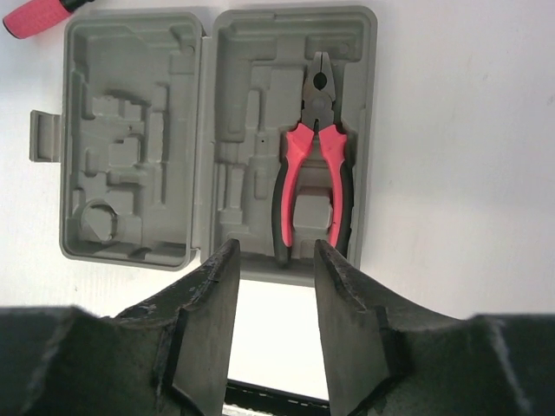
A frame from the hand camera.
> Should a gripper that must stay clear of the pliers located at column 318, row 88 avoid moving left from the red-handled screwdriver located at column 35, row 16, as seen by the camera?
no
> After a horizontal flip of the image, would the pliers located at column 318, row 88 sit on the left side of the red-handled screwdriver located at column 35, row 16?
yes
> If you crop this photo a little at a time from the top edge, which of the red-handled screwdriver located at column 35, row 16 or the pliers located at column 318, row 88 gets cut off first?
the red-handled screwdriver
